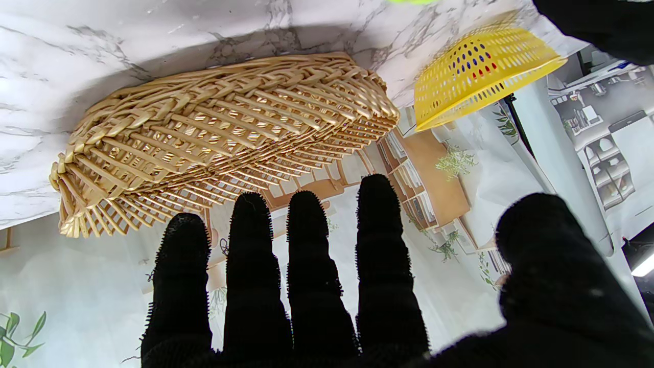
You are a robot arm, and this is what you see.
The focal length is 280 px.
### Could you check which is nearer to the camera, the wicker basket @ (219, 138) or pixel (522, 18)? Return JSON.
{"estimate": "wicker basket @ (219, 138)"}

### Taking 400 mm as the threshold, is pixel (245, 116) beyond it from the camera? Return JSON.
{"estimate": false}

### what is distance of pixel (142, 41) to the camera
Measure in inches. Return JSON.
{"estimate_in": 6.1}

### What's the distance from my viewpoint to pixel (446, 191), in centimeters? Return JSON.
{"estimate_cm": 103.2}

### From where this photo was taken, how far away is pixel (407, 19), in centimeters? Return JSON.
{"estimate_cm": 24.1}

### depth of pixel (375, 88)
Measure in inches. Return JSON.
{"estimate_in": 9.2}

